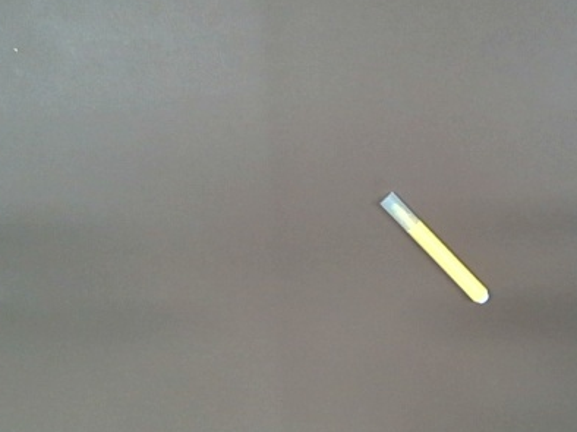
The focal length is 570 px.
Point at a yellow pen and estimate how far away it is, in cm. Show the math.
Pixel: (393, 205)
Opposite edges: (385, 196), (486, 301)
Span in pixels = √((486 − 385)² + (301 − 196)²) = 146 px
Actual span ≈ 13.5 cm
Depth = focal length × actual span ÷ span in pixels = 570 × 13.5 ÷ 146 = 52.7 cm
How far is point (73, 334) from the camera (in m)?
0.551
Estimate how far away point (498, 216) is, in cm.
50.6
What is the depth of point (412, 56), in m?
0.473
